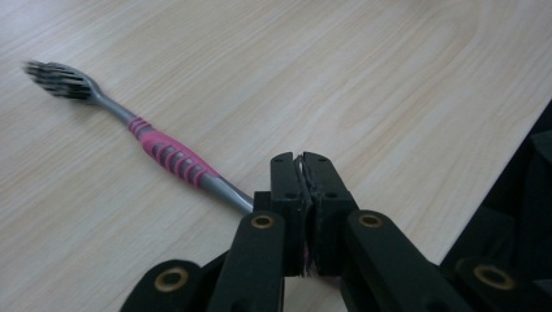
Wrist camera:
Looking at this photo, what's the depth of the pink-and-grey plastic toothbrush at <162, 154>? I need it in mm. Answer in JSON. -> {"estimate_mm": 120}
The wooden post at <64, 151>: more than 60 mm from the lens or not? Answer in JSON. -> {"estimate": null}
